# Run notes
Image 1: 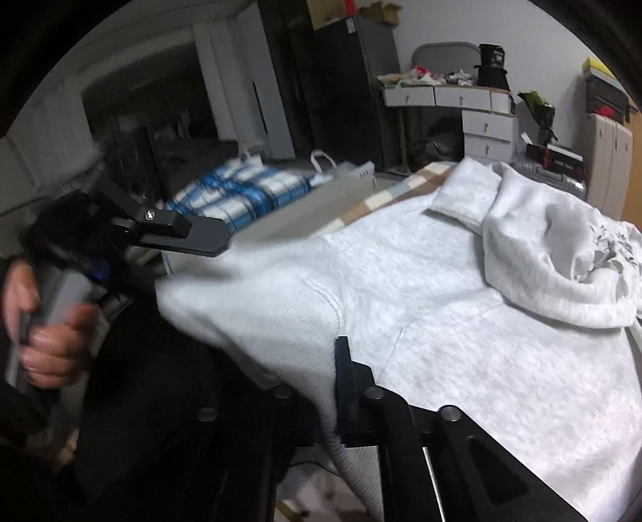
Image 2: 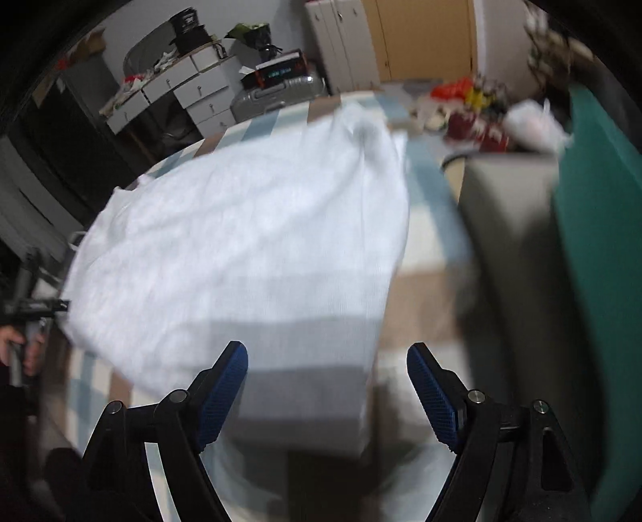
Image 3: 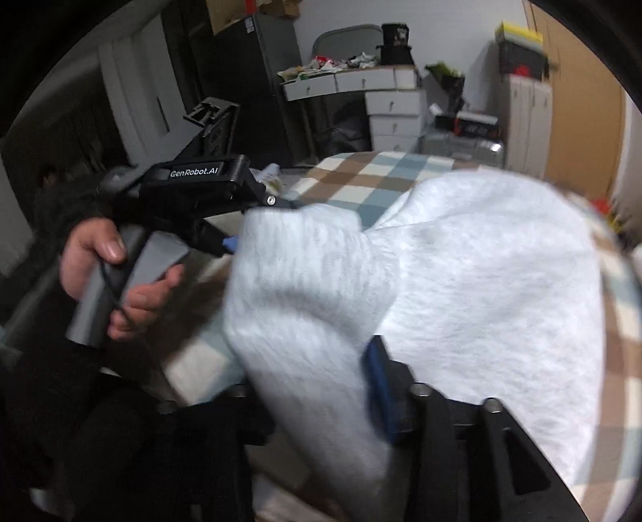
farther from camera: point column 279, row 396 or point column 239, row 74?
point column 239, row 74

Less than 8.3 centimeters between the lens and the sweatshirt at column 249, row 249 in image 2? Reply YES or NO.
NO

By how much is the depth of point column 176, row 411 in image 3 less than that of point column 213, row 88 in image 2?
94.1 centimeters

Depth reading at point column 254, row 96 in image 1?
about 229.8 centimeters

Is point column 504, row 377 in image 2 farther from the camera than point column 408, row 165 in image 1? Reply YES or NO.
NO

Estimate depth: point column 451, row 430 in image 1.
about 6.1 centimeters

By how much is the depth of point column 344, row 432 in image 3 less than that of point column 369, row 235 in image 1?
21.5 centimeters

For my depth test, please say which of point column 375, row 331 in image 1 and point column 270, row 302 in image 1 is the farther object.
point column 375, row 331 in image 1

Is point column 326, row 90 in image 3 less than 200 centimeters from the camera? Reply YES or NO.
YES

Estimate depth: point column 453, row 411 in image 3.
about 6.9 centimeters

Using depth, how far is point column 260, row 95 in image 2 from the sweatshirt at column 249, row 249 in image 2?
about 115.2 centimeters

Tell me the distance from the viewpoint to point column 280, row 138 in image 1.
about 250.8 centimeters

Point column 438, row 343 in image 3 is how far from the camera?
about 12.4 centimeters

